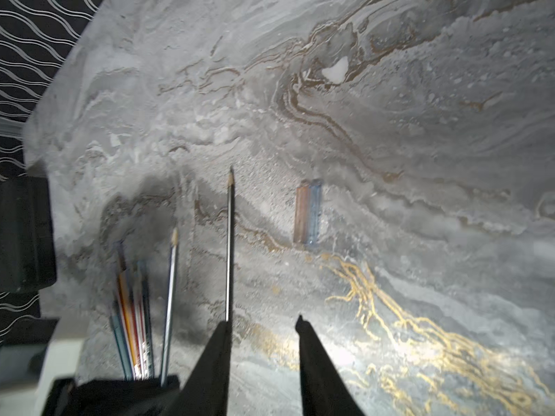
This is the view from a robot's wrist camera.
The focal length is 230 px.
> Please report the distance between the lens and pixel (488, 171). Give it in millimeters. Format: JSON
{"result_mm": 148}
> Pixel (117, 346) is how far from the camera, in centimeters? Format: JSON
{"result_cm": 36.4}
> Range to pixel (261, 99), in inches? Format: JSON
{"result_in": 8.9}
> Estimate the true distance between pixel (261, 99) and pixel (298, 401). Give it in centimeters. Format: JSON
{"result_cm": 26.8}
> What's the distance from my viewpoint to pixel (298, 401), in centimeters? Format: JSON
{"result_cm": 21.7}
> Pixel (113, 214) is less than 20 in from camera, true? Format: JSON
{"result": true}
